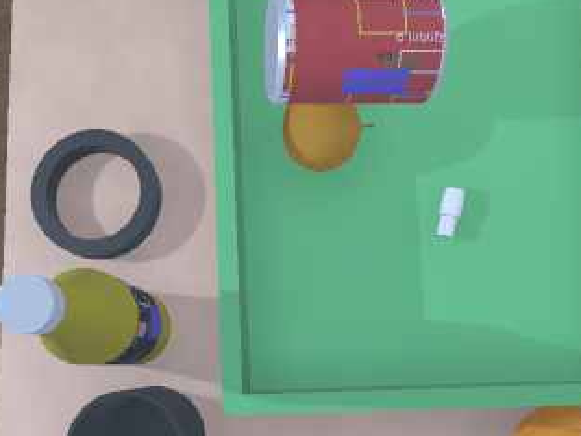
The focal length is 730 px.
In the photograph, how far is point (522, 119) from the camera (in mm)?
592

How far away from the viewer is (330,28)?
476 mm

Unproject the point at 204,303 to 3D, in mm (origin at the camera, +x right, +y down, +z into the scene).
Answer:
(-68, 68, 572)

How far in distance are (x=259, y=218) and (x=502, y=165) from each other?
19.0cm

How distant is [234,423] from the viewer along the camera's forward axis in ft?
1.81

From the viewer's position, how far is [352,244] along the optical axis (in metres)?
0.57

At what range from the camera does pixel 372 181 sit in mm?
585

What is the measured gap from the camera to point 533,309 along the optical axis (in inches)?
22.15

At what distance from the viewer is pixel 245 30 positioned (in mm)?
612

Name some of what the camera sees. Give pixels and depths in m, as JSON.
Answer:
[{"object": "plug", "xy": [450, 211], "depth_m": 0.566}]

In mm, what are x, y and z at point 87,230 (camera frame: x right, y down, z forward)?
(-165, 9, 586)

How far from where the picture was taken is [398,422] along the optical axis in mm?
550

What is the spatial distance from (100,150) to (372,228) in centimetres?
22.6
